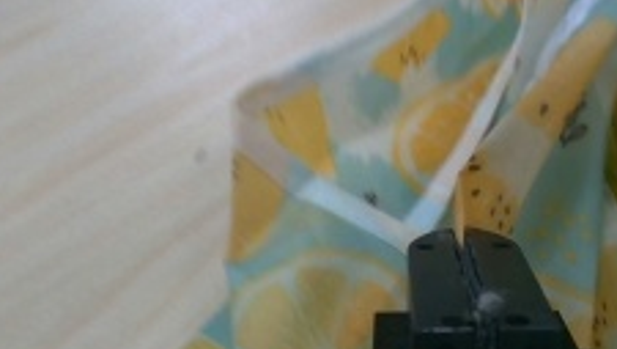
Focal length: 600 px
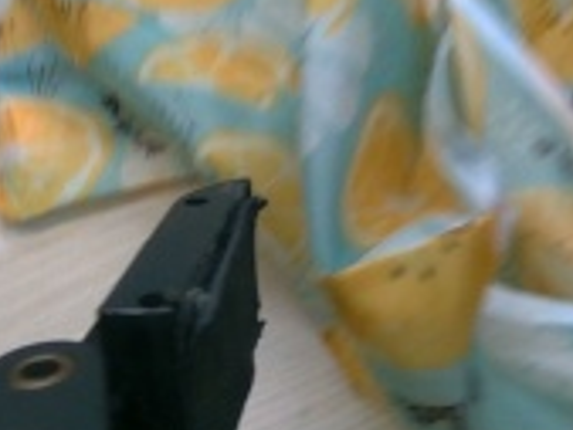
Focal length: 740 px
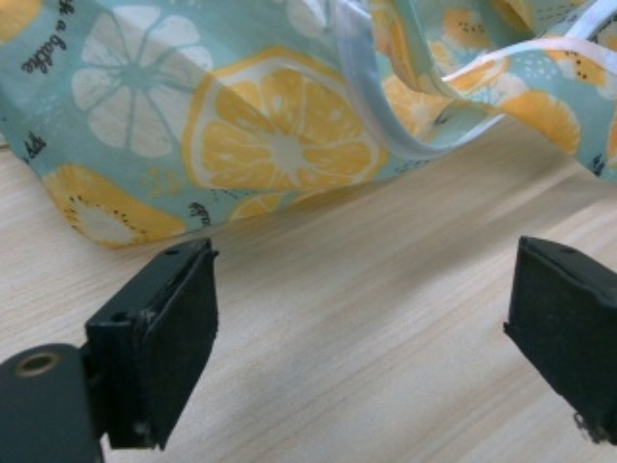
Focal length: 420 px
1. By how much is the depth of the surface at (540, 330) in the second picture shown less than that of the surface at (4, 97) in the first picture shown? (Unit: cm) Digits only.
9.2
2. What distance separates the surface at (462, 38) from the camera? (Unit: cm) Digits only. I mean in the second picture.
15.5
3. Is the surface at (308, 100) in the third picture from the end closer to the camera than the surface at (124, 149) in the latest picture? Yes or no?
no
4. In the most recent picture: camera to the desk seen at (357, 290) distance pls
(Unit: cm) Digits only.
14.5
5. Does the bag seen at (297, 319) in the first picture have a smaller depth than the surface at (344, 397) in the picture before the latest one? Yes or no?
yes
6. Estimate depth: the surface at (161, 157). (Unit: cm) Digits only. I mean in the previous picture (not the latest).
21.0
